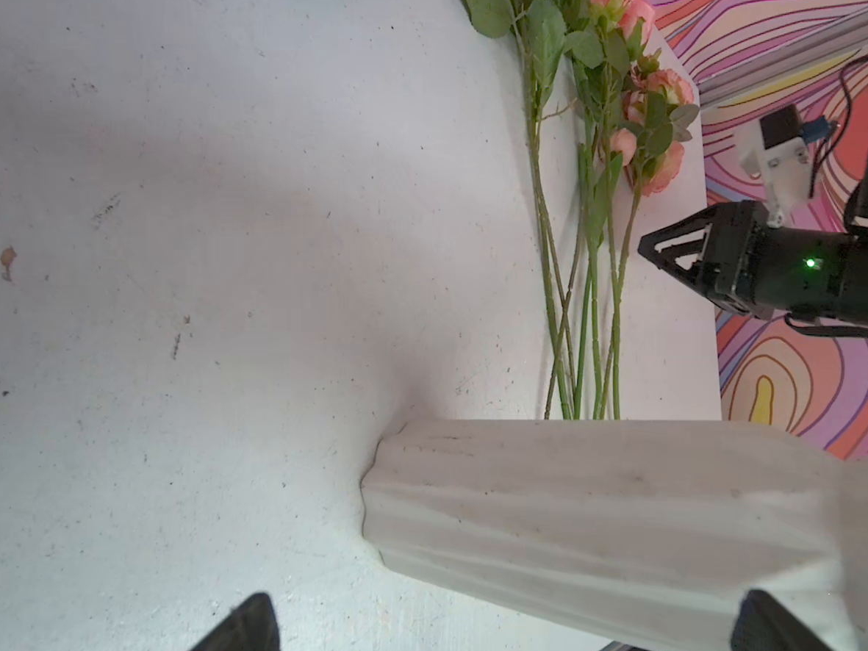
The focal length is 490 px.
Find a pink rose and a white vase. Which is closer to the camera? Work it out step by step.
Pink rose: pixel (672, 161), depth ≈ 53.9 cm
White vase: pixel (617, 528), depth ≈ 17.2 cm
Compare the depths: 17.2 < 53.9
Answer: white vase
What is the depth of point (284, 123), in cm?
25.0
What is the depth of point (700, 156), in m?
0.797
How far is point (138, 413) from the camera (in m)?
0.192
